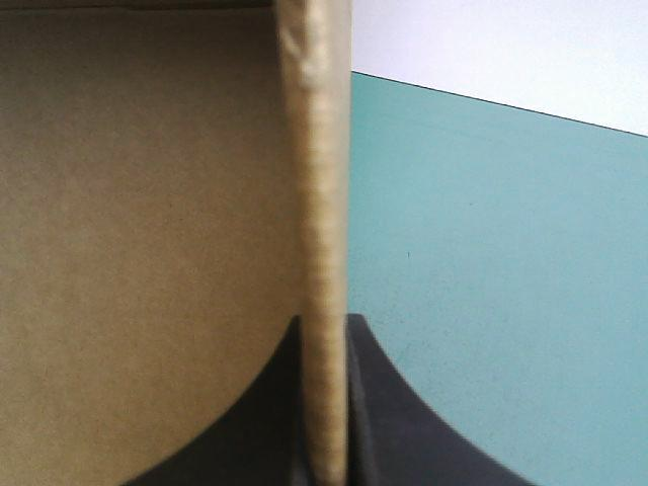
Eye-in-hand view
### Is point x=372, y=29 nearer the camera than point x=354, y=295 is? Answer in JSON.
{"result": false}

### From this vantage point, how far off is point x=559, y=193? Report lengths in centimetres. Answer in JSON.
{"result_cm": 52.5}

### Quick one: point x=511, y=333 or point x=579, y=151, which is farther out from the camera? Answer in JSON.
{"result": "point x=579, y=151"}

### Could you tell me how far apart point x=372, y=29 and point x=559, y=193 really are? Report lengths in centimetres. Answer in JSON.
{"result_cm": 29.3}

### Measure how far point x=511, y=333 and point x=354, y=295 are from each other. Report lengths in centimetres. Answer in JSON.
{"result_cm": 14.7}

### If I'm looking through this camera, how far away is point x=375, y=105? Report lengths in centimetres. Answer in JSON.
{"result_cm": 59.9}

### Based on this photo, what's the distance between point x=375, y=105 and point x=542, y=193? Report lengths in centimetres. Answer in JSON.
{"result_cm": 21.2}

### What's the depth of point x=542, y=193 in this frame? Report lengths in centimetres. Answer in JSON.
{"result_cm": 52.7}

